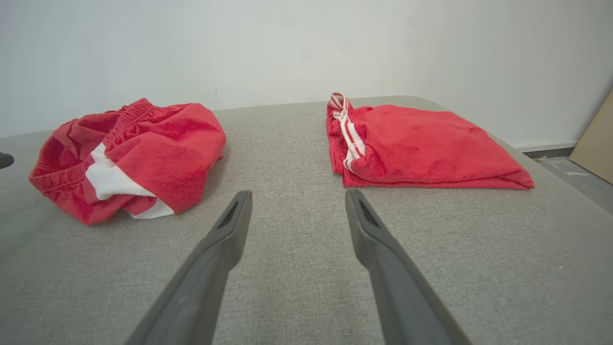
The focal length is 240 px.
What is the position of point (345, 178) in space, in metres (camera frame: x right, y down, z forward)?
(0.039, -0.011, 0.240)

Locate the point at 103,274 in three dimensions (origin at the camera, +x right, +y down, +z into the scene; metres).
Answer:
(-0.166, 0.069, 0.183)

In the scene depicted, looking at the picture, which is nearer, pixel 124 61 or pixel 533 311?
pixel 533 311

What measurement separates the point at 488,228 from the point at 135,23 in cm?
74.6

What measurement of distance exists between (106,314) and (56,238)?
0.352 feet

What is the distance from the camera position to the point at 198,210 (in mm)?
226

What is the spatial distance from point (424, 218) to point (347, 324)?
0.387 feet

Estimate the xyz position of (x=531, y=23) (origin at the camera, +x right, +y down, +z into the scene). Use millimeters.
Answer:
(604, -449, 588)

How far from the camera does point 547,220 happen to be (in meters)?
0.213

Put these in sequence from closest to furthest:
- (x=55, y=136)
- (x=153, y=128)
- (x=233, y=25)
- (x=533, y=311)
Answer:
(x=533, y=311) < (x=153, y=128) < (x=55, y=136) < (x=233, y=25)

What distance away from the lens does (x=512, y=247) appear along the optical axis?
19.3 centimetres

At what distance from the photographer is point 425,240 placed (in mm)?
200

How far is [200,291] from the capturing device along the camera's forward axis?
0.210ft

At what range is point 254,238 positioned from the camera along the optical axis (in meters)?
0.203

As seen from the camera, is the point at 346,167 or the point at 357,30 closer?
the point at 346,167

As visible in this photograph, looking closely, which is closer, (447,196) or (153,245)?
(153,245)

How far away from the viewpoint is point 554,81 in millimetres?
690

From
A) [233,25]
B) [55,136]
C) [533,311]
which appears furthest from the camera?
[233,25]

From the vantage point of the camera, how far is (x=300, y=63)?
0.591 m

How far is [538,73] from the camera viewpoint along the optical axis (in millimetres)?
670

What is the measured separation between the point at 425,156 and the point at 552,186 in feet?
0.513

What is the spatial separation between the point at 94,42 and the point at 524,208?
33.11 inches

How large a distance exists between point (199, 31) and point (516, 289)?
2.290ft
